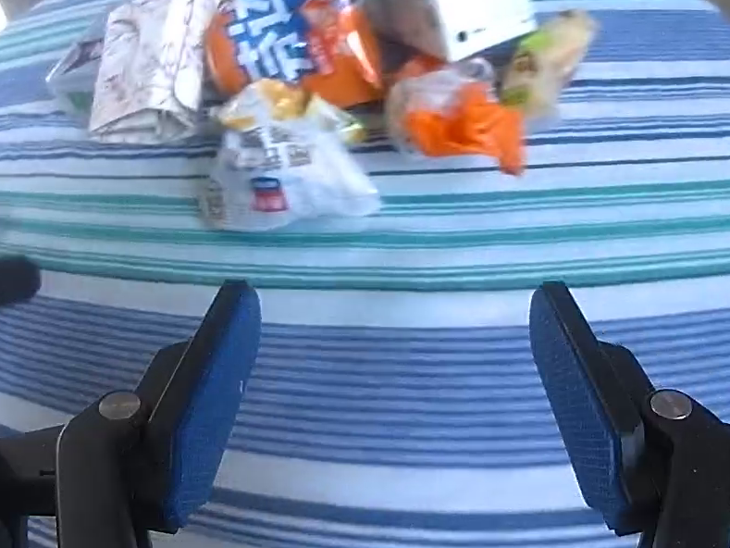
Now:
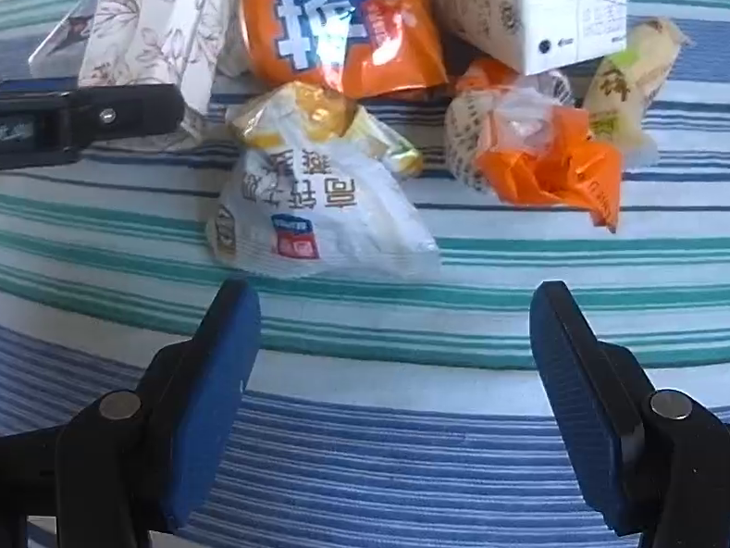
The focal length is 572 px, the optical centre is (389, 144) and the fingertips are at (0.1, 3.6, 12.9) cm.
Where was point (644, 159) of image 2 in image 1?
[552, 123]
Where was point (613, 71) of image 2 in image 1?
[526, 55]
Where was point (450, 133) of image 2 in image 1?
[389, 114]
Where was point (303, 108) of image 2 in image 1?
[269, 97]
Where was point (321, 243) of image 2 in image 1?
[289, 196]
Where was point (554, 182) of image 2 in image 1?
[460, 136]
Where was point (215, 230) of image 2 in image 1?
[207, 202]
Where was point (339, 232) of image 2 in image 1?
[301, 186]
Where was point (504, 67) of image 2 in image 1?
[433, 58]
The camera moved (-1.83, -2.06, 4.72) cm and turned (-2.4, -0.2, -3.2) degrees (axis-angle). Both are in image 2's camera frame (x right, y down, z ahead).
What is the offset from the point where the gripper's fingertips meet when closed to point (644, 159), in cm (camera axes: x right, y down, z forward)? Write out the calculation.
Same point in image 1: (552, 123)
Lens distortion: too large to triangulate
Depth ≈ 18.6 cm
Right of the camera ≈ 8.9 cm
Down from the camera ≈ 0.5 cm
From the fingertips = (right, down, depth) - fingertips = (8.9, 0.5, 18.6) - (0.1, 3.6, 12.9) = (8.8, -3.1, 5.7) cm
Between the fingers? no
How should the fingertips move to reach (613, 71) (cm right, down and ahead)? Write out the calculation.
Same point in image 1: (526, 55)
Lens distortion: too large to triangulate
Depth ≈ 20.3 cm
Right of the camera ≈ 8.5 cm
Down from the camera ≈ -2.8 cm
From the fingertips = (right, down, depth) - fingertips = (8.5, -2.8, 20.3) - (0.1, 3.6, 12.9) = (8.4, -6.4, 7.4) cm
Between the fingers? no
